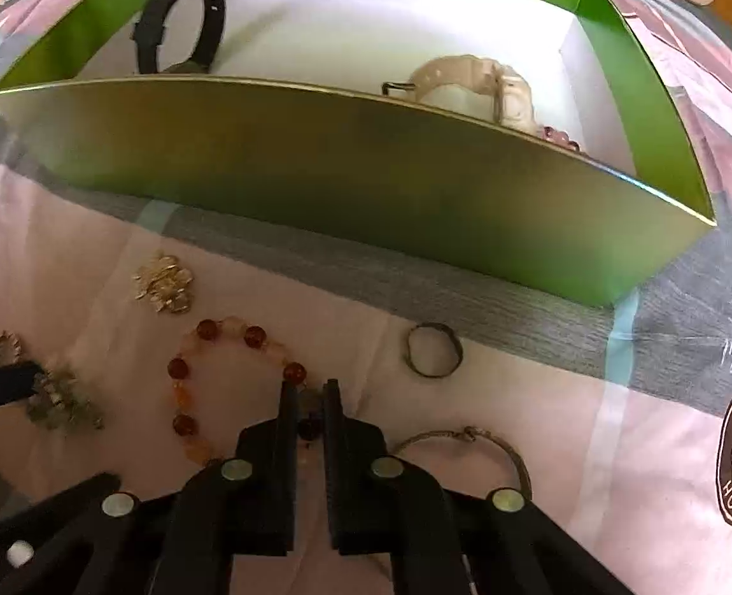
Operator: How much farther than the spot at (291, 500) is the black watch @ (181, 28) from the camera?
Robot: Approximately 13.2 centimetres.
Operator: What's the depth to the gold flower brooch @ (165, 283)?
Robot: 13.7 centimetres from the camera.
Operator: Okay, the white watch @ (477, 86) versus the green box @ (318, 159): which one's closer to the camera?
Robot: It looks like the green box is nearer.
Operator: depth from camera for the spot at (550, 324)
Robot: It's about 14.6 centimetres away.
Operator: From the camera, how far is the spot at (193, 277)?
Robot: Maybe 14.2 centimetres.
